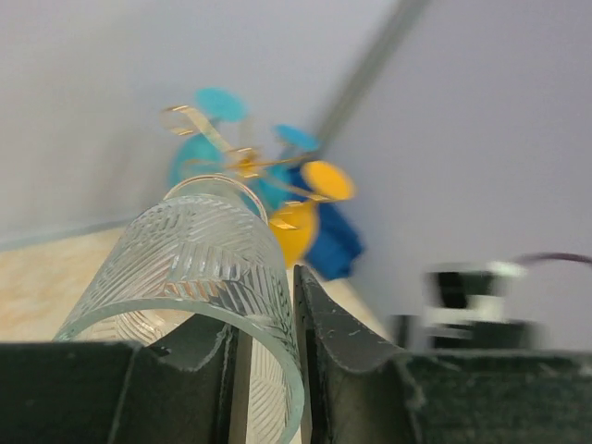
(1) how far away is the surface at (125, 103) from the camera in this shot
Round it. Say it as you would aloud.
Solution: Twenty-four inches
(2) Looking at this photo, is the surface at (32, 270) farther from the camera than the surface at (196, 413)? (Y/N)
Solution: Y
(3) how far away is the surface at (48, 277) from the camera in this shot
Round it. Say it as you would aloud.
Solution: Twenty-four inches
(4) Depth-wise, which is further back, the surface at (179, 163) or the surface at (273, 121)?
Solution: The surface at (273, 121)
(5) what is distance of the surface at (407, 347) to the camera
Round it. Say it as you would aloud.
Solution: Fifteen inches
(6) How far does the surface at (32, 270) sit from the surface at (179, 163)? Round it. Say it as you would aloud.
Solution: Eleven inches
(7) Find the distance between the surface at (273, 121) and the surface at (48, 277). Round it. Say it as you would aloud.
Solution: Twenty-one inches
